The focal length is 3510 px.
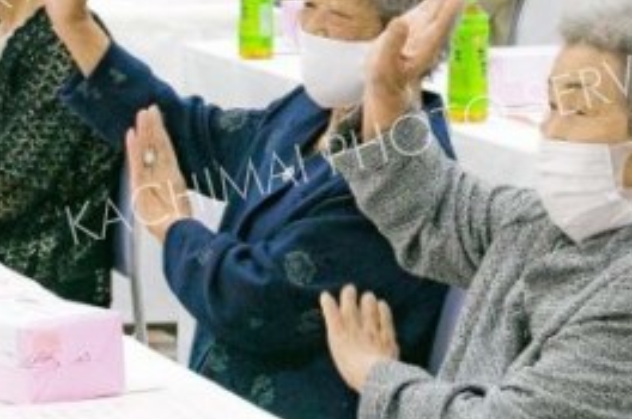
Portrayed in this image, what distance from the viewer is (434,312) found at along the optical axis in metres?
3.86

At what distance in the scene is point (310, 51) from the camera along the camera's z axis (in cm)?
403

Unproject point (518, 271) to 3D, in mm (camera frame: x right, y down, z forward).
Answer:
(200, 62, 3474)

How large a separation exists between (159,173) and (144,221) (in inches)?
2.7

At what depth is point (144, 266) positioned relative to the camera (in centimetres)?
663

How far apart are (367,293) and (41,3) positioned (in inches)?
67.5

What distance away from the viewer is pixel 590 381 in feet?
10.5

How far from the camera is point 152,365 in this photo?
364 cm

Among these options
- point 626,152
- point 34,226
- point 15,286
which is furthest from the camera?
point 34,226

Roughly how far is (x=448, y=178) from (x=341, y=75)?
1.16 ft

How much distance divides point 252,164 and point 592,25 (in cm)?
99

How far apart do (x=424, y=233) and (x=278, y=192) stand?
1.31ft

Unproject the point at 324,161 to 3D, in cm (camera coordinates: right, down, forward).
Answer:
(1, -5, 396)

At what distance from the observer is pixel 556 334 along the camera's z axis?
10.8 ft

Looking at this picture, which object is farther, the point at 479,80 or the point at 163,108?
the point at 479,80

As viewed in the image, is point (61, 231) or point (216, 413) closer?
point (216, 413)

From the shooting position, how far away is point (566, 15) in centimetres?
342

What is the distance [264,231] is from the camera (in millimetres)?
3987

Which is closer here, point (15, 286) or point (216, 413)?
point (216, 413)

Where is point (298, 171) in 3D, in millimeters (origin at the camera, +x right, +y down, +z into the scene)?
(-21, -44, 4040)

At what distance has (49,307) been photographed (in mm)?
3542

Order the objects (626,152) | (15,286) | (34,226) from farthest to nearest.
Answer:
(34,226), (15,286), (626,152)

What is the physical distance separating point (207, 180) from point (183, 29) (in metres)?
2.51
